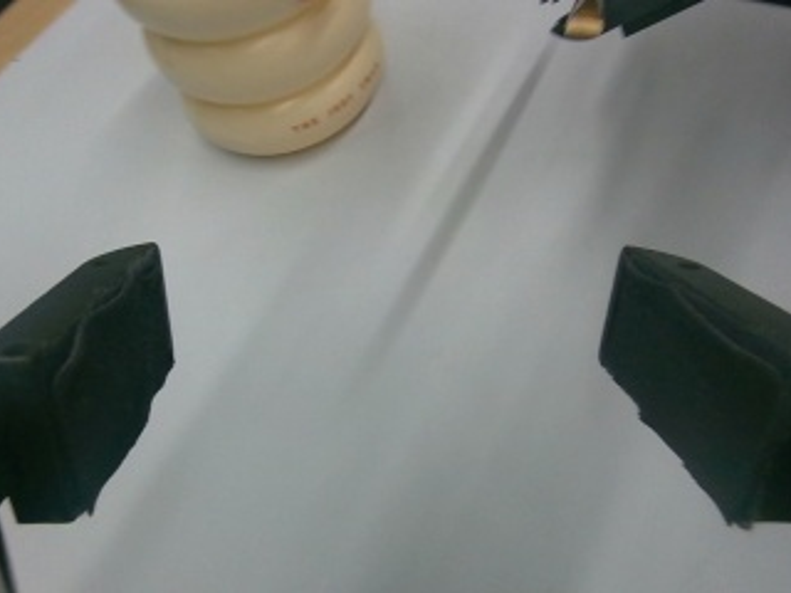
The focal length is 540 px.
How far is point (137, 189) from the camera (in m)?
0.275
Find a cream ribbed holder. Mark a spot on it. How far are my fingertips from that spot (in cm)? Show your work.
Where the fingertips would meet: at (399, 306), depth ≈ 11.2 cm
Cream ribbed holder: at (273, 63), depth ≈ 21.3 cm
Forward = object depth - fingertip depth = 21.3 - 11.2 = 10.1 cm
Right of the fingertips ≈ -4.1 cm
Down from the fingertips ≈ -9.5 cm
Straight-line distance = √(forward² + right² + down²) = √(10.1² + (-4.1)² + (-9.5)²) = 14.5 cm
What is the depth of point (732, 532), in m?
0.158
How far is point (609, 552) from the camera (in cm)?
16.2
